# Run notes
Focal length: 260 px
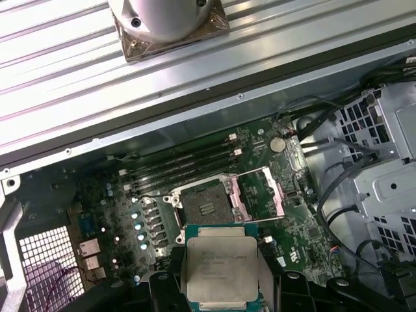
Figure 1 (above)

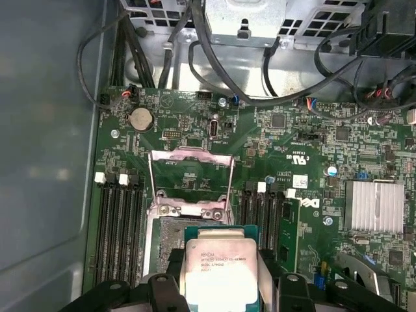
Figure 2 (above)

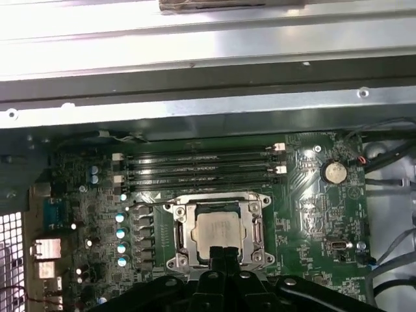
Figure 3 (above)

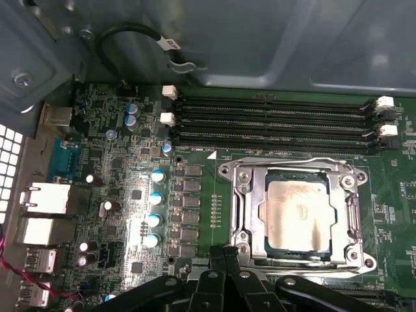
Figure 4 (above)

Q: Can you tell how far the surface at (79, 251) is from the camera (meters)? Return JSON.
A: {"result_m": 0.158}
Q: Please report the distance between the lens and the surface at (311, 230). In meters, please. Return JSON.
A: {"result_m": 0.161}
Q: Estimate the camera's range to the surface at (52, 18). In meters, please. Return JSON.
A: {"result_m": 0.118}
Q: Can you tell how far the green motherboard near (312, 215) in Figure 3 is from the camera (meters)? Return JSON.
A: {"result_m": 0.244}
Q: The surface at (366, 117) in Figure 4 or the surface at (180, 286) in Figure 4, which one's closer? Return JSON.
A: {"result": "surface at (180, 286) in Figure 4"}
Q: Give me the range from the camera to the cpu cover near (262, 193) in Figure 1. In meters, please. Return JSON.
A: {"result_m": 0.337}
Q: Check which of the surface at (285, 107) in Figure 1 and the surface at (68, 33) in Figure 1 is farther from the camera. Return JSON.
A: {"result": "surface at (68, 33) in Figure 1"}
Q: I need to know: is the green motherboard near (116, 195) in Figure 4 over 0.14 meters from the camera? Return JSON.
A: {"result": true}
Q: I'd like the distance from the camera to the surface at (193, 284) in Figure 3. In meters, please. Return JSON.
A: {"result_m": 0.113}
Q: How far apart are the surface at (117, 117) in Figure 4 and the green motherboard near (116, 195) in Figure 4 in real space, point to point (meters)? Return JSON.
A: {"result_m": 0.056}
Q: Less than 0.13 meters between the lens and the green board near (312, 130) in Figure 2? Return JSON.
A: {"result": false}
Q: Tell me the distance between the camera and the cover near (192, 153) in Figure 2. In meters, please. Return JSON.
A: {"result_m": 0.227}
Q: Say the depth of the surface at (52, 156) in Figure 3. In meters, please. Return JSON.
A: {"result_m": 0.251}
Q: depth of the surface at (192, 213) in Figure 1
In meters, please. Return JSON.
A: {"result_m": 0.334}
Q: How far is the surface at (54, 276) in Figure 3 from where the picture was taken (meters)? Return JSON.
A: {"result_m": 0.220}
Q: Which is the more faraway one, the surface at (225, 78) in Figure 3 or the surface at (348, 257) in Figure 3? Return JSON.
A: {"result": "surface at (348, 257) in Figure 3"}
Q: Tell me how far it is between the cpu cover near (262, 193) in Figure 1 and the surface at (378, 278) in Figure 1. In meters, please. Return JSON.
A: {"result_m": 0.183}
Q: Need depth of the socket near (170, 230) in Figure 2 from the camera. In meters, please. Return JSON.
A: {"result_m": 0.224}
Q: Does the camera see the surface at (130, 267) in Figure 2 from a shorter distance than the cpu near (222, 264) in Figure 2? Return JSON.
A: {"result": false}
